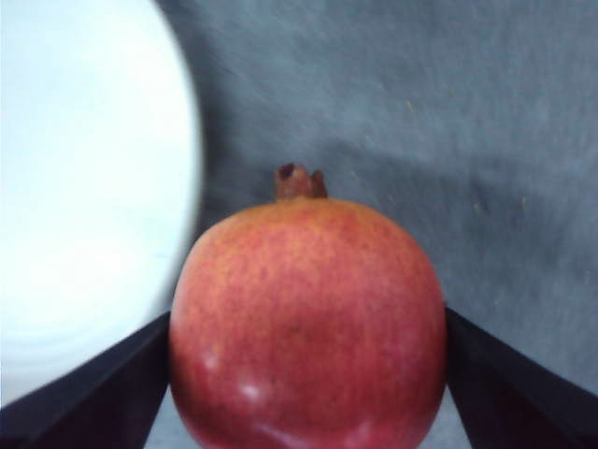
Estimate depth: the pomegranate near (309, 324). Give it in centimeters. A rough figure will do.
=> Roughly 9 centimetres.
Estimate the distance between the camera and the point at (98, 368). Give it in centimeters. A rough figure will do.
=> Roughly 9 centimetres.
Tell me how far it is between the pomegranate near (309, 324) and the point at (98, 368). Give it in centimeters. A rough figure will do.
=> Roughly 5 centimetres.
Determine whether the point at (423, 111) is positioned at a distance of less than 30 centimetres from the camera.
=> Yes.
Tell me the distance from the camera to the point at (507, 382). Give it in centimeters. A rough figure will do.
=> Roughly 8 centimetres.
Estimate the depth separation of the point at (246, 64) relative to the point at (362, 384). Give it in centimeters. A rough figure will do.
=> Roughly 10 centimetres.
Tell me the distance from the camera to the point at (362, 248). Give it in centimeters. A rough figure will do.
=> Roughly 10 centimetres.
